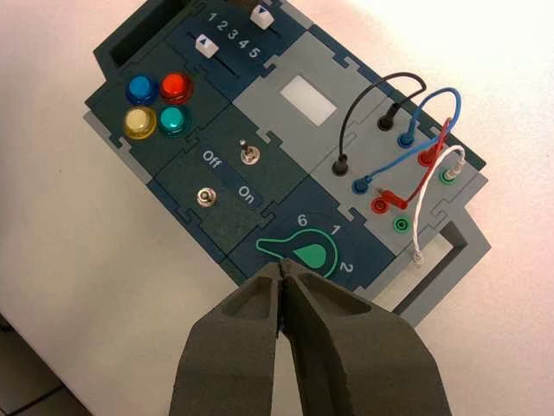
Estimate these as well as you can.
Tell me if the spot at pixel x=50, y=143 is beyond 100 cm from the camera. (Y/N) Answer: N.
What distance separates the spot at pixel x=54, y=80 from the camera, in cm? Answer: 45.9 cm.
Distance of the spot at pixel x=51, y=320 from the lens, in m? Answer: 0.404 m.
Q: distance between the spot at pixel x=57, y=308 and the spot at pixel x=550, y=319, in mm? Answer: 519 mm.
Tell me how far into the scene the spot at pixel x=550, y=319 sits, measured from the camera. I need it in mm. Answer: 370 mm.
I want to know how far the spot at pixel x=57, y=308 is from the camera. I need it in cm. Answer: 40.6 cm.
